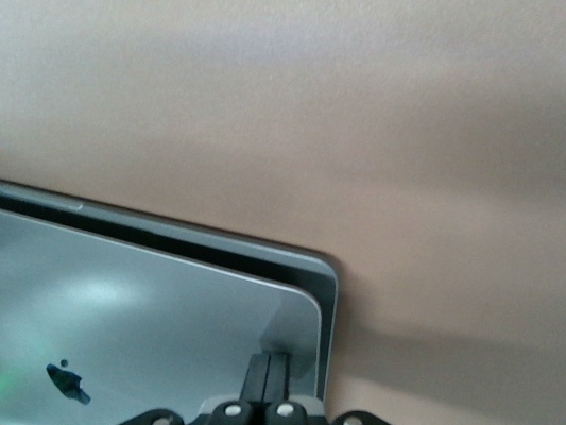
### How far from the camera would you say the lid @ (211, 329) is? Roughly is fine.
around 17 centimeters

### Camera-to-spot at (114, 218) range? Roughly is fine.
around 19 centimeters

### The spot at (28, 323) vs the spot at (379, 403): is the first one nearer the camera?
no

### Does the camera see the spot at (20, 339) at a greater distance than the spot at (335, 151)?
yes

